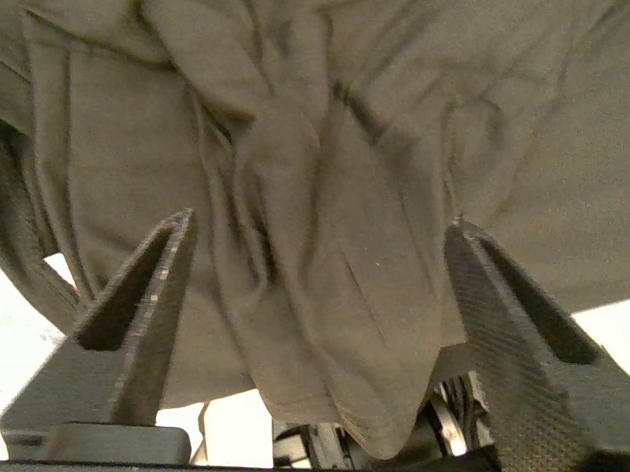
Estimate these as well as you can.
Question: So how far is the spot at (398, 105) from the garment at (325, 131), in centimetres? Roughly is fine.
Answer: ~3 cm.

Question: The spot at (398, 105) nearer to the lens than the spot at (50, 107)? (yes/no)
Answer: No.

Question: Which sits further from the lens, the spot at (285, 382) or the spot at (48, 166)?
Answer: The spot at (285, 382).

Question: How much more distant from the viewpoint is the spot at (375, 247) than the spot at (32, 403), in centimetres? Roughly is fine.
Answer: ~11 cm.

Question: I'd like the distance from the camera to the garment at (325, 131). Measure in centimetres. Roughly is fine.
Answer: ~16 cm.

